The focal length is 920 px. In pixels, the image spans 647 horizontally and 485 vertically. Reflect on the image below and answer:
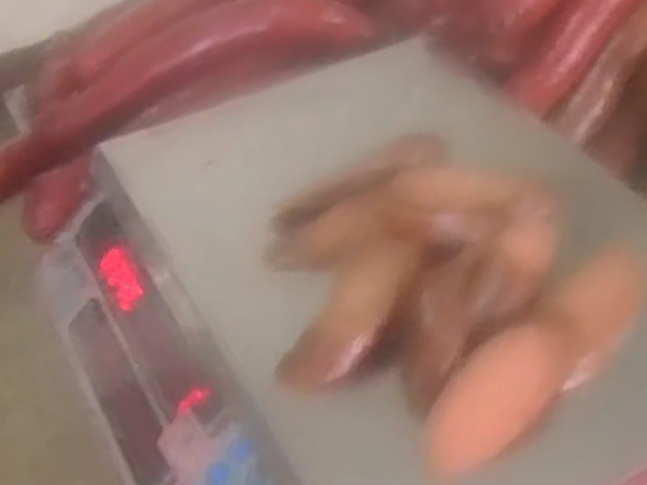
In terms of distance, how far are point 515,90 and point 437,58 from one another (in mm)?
64

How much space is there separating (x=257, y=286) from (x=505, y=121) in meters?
0.202

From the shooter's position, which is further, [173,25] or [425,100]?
[173,25]

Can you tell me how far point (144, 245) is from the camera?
51.7cm

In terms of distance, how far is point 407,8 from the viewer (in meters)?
0.678

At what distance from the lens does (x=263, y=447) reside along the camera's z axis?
42.9 cm

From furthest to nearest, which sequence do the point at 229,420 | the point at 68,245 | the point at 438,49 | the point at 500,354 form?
the point at 438,49 → the point at 68,245 → the point at 229,420 → the point at 500,354

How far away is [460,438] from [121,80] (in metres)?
0.397

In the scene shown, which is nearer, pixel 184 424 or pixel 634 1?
pixel 184 424

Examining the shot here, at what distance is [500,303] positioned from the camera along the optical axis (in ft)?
1.417

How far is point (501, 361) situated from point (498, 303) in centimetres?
4.0

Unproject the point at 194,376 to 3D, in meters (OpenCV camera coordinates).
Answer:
(-0.066, 0.068, 0.474)

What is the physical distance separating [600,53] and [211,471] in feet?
1.264

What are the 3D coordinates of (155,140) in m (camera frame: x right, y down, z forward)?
(-0.104, -0.063, 0.568)

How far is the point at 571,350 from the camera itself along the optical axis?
0.416 metres

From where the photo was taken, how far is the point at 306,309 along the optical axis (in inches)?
17.98

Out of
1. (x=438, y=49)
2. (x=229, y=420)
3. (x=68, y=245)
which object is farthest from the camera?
(x=438, y=49)

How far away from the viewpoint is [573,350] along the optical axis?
415mm

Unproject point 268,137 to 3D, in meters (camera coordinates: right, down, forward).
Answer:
(-0.033, -0.064, 0.560)

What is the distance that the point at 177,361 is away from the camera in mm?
488

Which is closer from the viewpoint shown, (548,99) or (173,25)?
(548,99)

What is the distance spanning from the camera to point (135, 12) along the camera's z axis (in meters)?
0.708

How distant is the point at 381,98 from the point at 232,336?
0.214m
